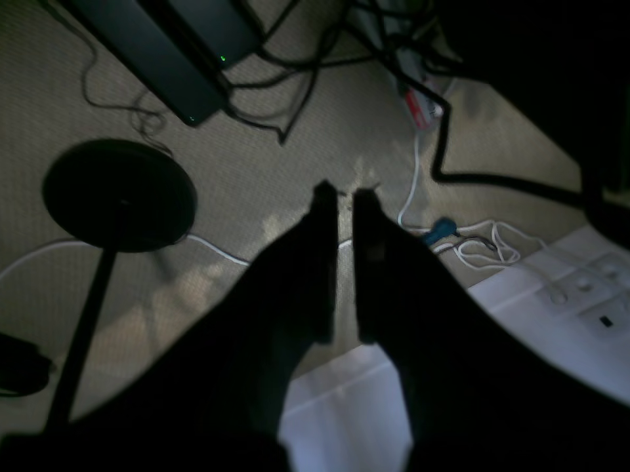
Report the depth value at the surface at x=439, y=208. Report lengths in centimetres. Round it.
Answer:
About 74 centimetres from the camera.
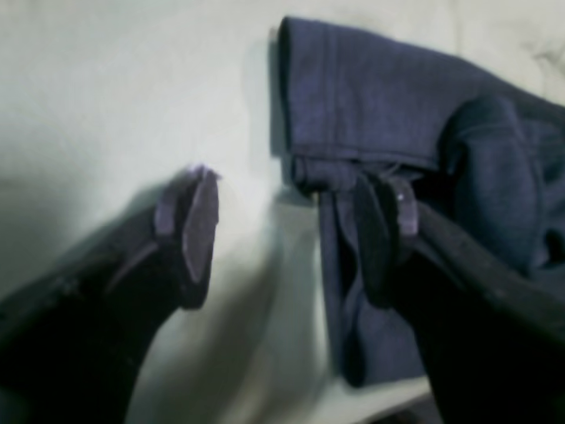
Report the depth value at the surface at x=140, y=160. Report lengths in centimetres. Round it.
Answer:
About 12 centimetres from the camera.
